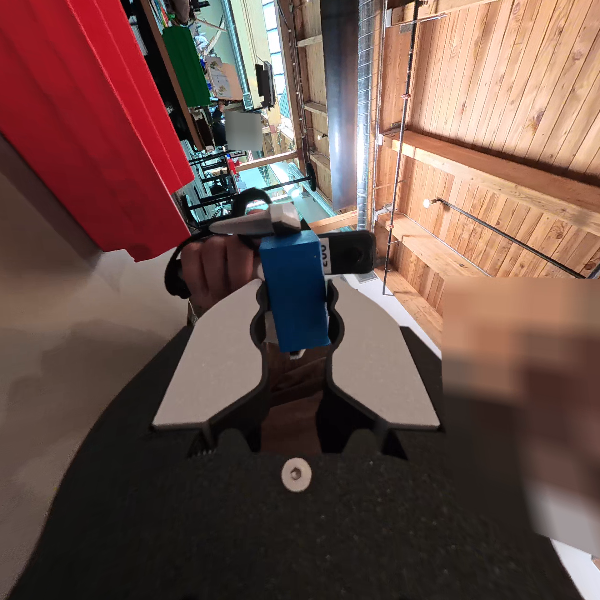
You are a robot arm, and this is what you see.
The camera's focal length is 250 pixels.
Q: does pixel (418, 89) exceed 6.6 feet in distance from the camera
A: Yes.
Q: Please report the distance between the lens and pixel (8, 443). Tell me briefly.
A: Roughly 0.5 feet.
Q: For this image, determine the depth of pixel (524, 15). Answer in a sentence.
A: It's 6.7 feet away.
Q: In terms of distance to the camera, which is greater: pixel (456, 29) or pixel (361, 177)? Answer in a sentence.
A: That would be pixel (361, 177).
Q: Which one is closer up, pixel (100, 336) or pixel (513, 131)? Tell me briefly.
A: Pixel (100, 336), it seems.
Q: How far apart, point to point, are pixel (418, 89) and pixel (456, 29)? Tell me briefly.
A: Somewhere around 2.3 feet.
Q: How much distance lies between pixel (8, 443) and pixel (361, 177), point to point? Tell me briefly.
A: Approximately 14.2 feet.
